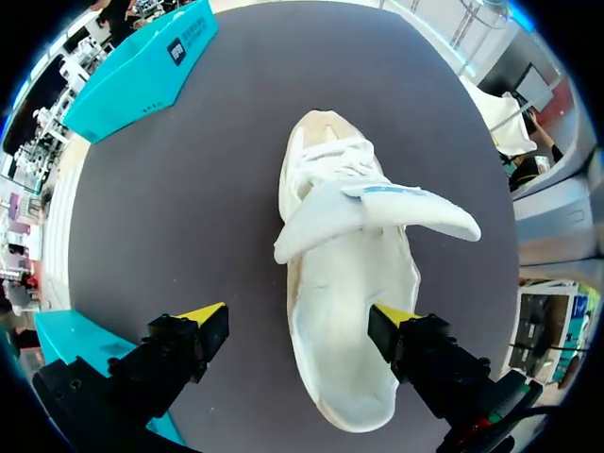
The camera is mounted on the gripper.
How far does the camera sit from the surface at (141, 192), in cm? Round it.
23 centimeters.

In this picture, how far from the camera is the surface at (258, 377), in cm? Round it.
19 centimeters.

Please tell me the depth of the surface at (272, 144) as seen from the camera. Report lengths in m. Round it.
0.23 meters.

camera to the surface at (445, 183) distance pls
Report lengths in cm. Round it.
22 centimeters.

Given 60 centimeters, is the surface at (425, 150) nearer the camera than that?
Yes.

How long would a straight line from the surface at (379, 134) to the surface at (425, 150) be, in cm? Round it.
7 centimeters.

